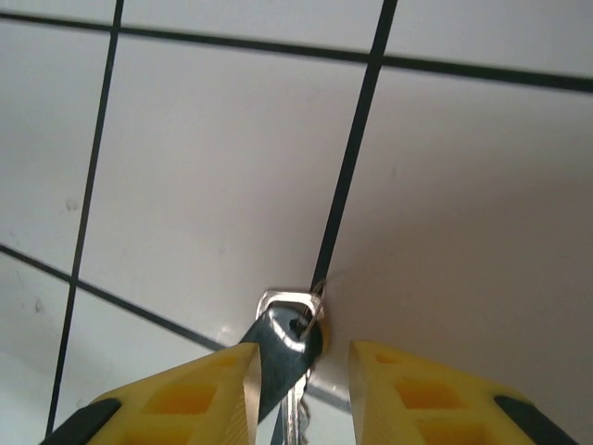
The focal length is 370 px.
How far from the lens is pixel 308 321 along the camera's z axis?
11.1 centimetres

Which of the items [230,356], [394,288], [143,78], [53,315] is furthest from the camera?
[53,315]

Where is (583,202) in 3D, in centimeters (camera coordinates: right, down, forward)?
(6.9, -0.6, 8.7)

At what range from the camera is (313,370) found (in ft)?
0.371

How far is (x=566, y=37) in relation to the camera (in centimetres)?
8.7

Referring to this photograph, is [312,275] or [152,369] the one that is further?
[152,369]

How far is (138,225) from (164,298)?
0.029 meters

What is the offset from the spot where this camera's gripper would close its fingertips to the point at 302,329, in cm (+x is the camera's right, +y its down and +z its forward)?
(0.0, -0.3, 1.7)

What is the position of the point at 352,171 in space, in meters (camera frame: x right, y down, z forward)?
(0.016, -0.016, 0.106)

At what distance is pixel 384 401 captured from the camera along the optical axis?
63 millimetres

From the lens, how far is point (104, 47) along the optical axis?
0.454 feet

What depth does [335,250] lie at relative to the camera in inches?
4.30

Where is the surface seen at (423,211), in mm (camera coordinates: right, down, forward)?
(35, -4, 100)

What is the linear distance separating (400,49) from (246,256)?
3.01 inches

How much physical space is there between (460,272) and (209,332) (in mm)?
83

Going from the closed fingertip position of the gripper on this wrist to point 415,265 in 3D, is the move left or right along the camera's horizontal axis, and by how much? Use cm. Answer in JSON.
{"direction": "right", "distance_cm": 3.1}

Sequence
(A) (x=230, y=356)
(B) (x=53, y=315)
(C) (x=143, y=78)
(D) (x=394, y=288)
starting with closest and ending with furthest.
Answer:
(A) (x=230, y=356), (D) (x=394, y=288), (C) (x=143, y=78), (B) (x=53, y=315)

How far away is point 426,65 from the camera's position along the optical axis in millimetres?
98

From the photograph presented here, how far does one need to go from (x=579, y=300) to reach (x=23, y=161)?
8.06 inches

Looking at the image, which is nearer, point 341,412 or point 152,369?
point 341,412

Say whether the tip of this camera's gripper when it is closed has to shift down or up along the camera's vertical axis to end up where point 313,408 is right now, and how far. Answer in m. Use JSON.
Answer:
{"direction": "down", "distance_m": 0.022}

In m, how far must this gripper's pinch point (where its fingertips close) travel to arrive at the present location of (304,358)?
0.017

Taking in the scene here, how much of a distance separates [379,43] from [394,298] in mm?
72

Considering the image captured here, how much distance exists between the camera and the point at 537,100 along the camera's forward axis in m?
0.089

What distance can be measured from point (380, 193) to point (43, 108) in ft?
0.473

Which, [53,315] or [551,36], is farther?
[53,315]

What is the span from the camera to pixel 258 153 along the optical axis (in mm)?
117
